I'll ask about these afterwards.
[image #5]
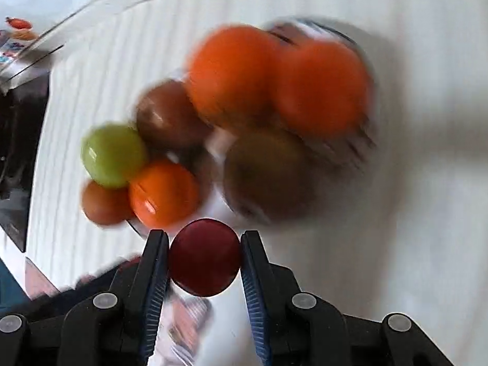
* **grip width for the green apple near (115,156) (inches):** 2.1
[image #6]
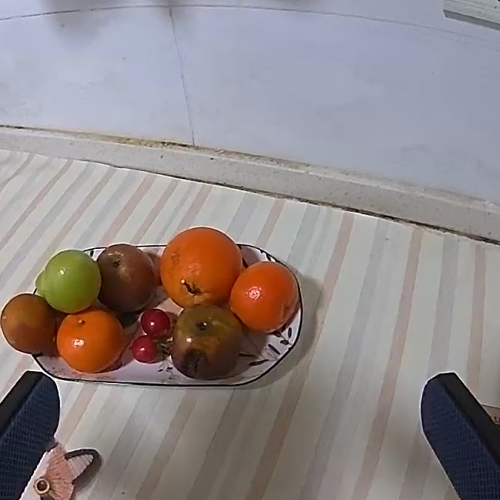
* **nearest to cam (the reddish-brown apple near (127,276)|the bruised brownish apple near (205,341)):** bruised brownish apple
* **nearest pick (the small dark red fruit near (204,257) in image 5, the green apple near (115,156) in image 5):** small dark red fruit
